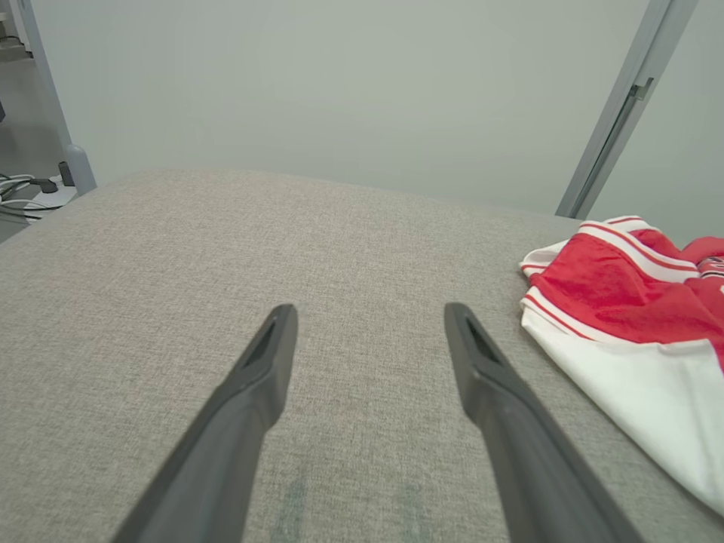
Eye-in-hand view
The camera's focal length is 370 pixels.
### Tell me the distance between the garment located at column 651, row 316 and pixel column 440, row 128. (Unit: meters)
approximately 0.521 meters

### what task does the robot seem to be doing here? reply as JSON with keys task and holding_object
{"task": "probably picking up or folding a piece of clothing", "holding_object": false}

### Does the gap between the lens and the garment located at column 651, row 316 exceed 0.33 meters? Yes or no?
no

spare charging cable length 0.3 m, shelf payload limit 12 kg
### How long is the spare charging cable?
The spare charging cable is 0.3 m long.

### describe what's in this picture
A gripper's two grey fingers point out over a beige-grey fabric surface, with a crumpled red and white striped cloth on the right and a pale wall or panel behind.

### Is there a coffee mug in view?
No, no mug in view.

